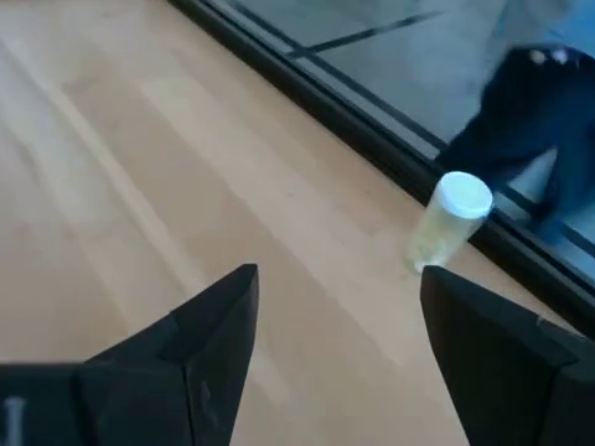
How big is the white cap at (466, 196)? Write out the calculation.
Actual span: about 2.8 cm
Edge pixels: (439, 183), (490, 208)
Span in the image = sqrt((490 - 439)^2 + (208 - 183)^2) = 57 px
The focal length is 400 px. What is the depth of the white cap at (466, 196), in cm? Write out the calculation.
Depth = focal length * actual span / span in the image = 400 * 2.8 / 57 = 19.6 cm
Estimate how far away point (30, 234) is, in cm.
22.1
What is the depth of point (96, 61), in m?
0.343
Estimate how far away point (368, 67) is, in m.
1.806
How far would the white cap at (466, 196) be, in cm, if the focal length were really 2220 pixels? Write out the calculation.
Depth = focal length * actual span / span in the image = 2220 * 2.8 / 57 = 109.1 cm
